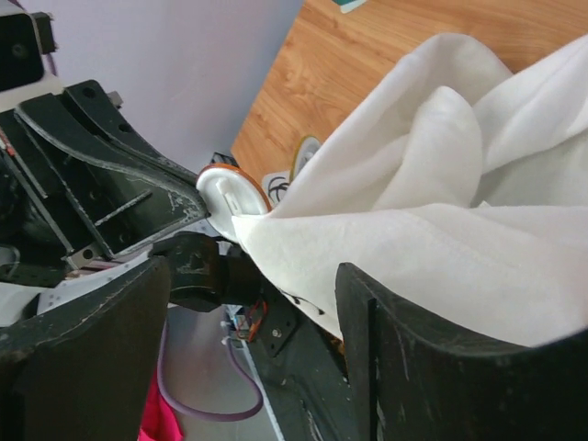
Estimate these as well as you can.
<question>What's the distance from my viewpoint to the point at x=529, y=129? Roughly is fine.</question>
<answer>26 cm.</answer>
<question>What's the distance from my viewpoint to the point at x=357, y=244? Roughly is fine.</question>
<answer>16 cm.</answer>
<question>What's the distance from my viewpoint to the point at x=444, y=332? Roughly is fine.</question>
<answer>8 cm.</answer>
<question>What's the distance from my viewpoint to the point at x=142, y=54? Roughly is fine.</question>
<answer>59 cm.</answer>
<question>What's the distance from my viewpoint to the point at x=419, y=412? Roughly is fine.</question>
<answer>7 cm.</answer>
<question>What's the distance from my viewpoint to the point at x=413, y=39? Roughly is fine.</question>
<answer>41 cm.</answer>
<question>How far are the point at x=142, y=54 and the point at x=357, y=244 from each other? Roughly is fine.</question>
<answer>57 cm.</answer>
<question>What is the Euclidean distance between the point at x=419, y=412 and the point at x=41, y=333? Roughly is fine.</question>
<answer>7 cm.</answer>
